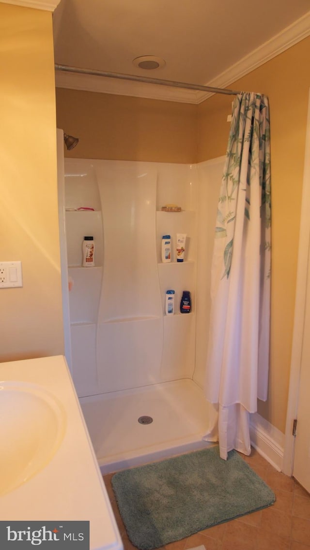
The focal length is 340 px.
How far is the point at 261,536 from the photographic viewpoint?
1.55 metres

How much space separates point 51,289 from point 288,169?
1.34 m

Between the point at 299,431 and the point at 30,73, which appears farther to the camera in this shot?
the point at 299,431

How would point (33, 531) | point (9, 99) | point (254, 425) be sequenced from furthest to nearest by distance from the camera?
1. point (254, 425)
2. point (9, 99)
3. point (33, 531)

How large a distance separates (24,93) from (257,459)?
2266 millimetres

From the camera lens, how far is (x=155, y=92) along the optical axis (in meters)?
2.46

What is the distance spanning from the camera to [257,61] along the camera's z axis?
1.92 metres

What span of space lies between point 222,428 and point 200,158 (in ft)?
6.41

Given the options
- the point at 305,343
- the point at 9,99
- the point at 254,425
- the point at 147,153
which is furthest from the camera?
the point at 147,153

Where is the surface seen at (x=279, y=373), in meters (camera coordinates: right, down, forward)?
(0.71, 0.57, 1.93)

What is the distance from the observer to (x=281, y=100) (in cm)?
178

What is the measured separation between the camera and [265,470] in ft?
6.38

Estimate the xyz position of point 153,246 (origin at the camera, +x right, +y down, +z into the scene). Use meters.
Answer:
(-0.01, -0.22, 2.65)

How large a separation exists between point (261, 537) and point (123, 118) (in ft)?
8.55

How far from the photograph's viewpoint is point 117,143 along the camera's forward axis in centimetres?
245

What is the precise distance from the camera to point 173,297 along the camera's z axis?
278 cm

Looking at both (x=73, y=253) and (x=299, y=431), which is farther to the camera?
(x=73, y=253)

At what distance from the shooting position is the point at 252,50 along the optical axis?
1903 mm

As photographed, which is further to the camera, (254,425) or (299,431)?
(254,425)

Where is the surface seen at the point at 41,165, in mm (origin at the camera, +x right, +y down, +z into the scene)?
(-468, -454, 1390)

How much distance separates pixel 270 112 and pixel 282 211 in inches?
21.8

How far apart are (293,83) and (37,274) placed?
1564 mm

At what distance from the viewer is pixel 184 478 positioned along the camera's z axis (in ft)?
6.18
